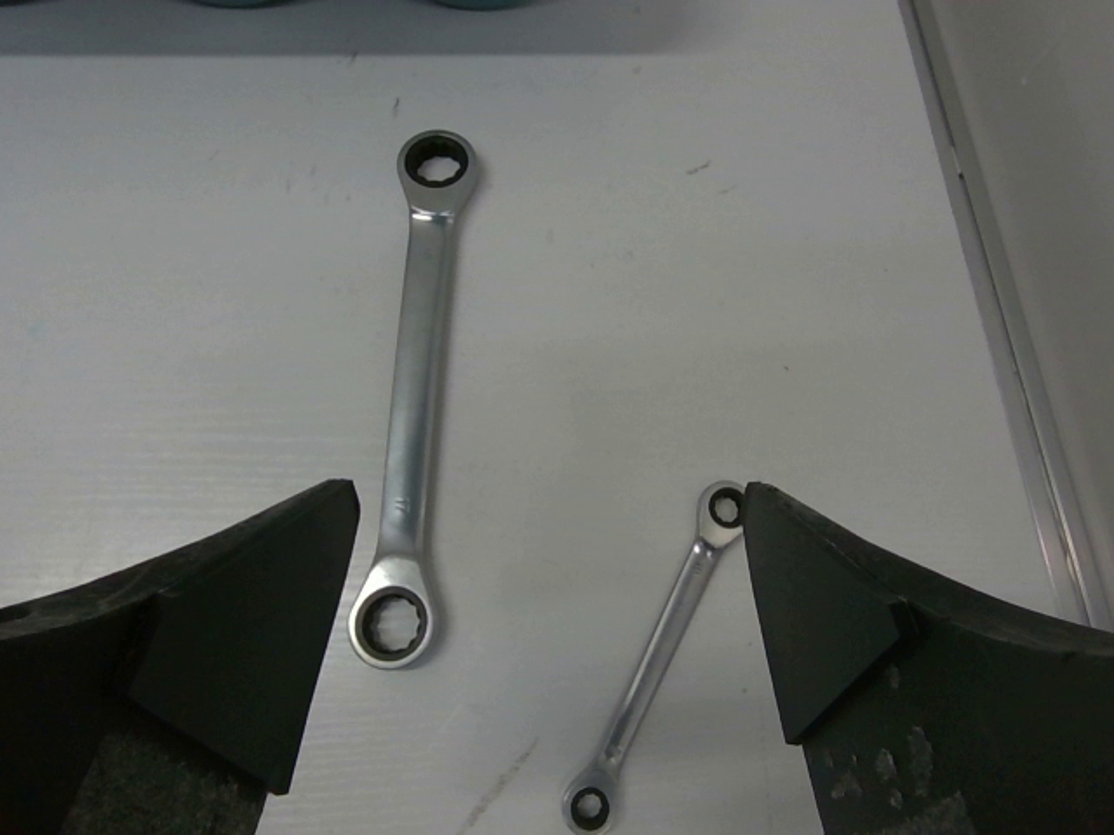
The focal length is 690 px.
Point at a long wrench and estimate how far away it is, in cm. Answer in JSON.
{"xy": [415, 400], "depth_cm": 27.9}
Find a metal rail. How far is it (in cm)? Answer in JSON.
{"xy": [1010, 348], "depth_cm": 34.6}
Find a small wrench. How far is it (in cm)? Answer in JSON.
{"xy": [662, 668], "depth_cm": 25.5}
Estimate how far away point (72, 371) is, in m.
0.277
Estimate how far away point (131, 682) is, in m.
0.074
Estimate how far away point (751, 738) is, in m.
0.251
